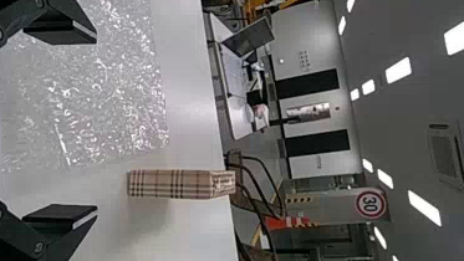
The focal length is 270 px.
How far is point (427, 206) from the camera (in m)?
4.45
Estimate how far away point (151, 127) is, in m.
0.34
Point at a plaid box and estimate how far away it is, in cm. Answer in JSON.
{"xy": [178, 184], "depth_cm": 29.6}
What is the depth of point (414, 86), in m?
4.17
